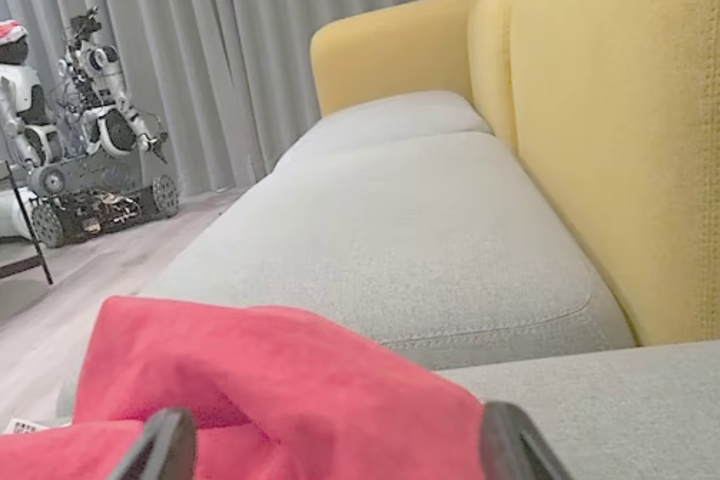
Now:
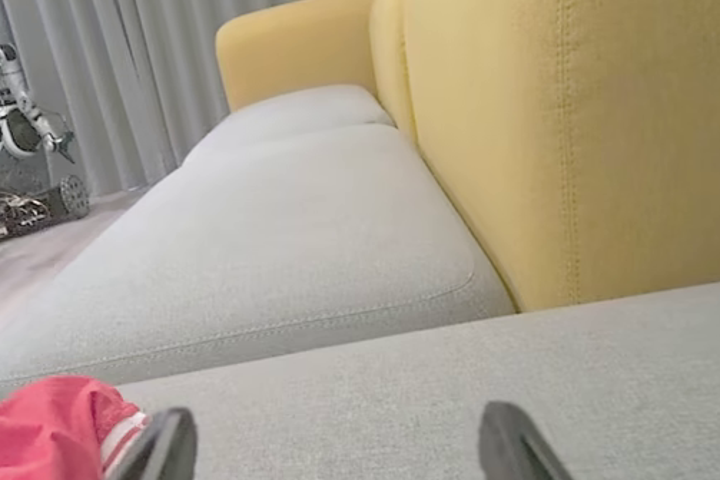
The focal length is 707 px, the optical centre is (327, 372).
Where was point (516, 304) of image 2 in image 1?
[635, 332]
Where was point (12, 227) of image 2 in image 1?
[105, 223]
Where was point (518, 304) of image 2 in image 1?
[639, 332]
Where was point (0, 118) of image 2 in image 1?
[99, 117]
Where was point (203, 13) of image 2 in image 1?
[299, 18]
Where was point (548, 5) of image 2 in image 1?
[701, 13]
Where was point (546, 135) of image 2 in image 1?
[687, 153]
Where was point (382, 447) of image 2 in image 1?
out of view
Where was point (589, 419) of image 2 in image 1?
out of view
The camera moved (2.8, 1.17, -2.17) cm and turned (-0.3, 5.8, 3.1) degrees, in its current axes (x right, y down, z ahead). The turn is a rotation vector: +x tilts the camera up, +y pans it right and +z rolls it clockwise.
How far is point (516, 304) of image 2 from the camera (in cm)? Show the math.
Same point in image 1: (635, 332)
Lens distortion: small
With the camera's turn undone = (635, 332) rotated by (0.3, -5.8, -3.1) degrees = (551, 316)
Shift in x = 551 − 516 = 35 px
Pixels from centre = 551 − 327 = 224 px
Depth = (focal length × move right − pixels from centre × move ahead) ÷ shift = (707 × 2.8 − 224 × (-2.17)) ÷ 35 = (1979.6 − (-486.08)) ÷ 35 = 2465.68 ÷ 35 = 70.4 cm
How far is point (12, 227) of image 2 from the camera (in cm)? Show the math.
Same point in image 1: (105, 223)
Lens distortion: small
With the camera's turn undone = (105, 223) rotated by (0.3, -5.8, -3.1) degrees = (15, 228)
Shift in x = 15 − 12 = 3 px, too small to triangulate
Estimated depth ≈ 322.1 cm
